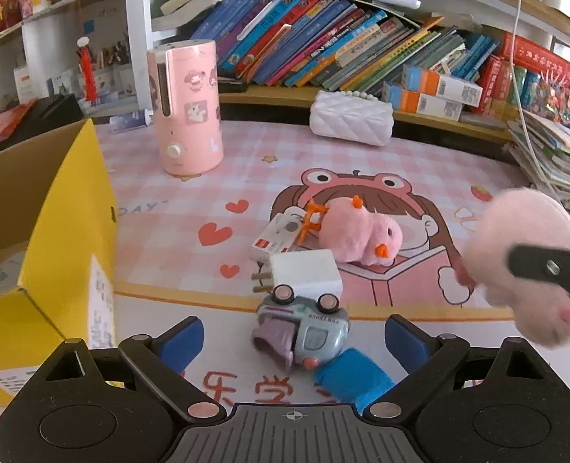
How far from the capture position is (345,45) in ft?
1.578

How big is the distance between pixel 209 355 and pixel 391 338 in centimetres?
13.2

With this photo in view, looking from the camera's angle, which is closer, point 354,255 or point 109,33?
point 354,255

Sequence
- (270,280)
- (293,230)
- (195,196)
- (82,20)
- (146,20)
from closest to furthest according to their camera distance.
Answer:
(270,280) < (293,230) < (195,196) < (146,20) < (82,20)

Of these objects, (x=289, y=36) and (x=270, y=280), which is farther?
(x=289, y=36)

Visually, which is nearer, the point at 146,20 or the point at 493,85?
the point at 146,20

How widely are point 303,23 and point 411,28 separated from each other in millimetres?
197

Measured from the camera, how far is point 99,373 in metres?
0.067

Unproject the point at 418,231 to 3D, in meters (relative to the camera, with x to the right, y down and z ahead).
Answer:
(0.141, 0.000, 0.309)

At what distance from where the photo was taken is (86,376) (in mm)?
64

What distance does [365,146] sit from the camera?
1.474 ft

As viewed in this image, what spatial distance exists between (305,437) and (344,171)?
0.368 meters

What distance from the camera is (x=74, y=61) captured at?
64.5 centimetres

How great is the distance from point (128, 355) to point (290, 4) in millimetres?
573

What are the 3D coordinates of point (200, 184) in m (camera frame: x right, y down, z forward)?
(-0.101, -0.056, 0.360)

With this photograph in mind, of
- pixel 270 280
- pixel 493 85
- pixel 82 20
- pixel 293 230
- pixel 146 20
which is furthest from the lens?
pixel 82 20

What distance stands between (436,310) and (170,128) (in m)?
0.333

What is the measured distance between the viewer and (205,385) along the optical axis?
185mm

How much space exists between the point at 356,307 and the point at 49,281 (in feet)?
0.698

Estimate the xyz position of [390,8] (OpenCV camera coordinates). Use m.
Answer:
(0.183, -0.404, 0.430)

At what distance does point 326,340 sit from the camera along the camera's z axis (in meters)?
0.175

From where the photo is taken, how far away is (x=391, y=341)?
12.5 centimetres

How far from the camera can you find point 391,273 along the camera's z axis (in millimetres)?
264
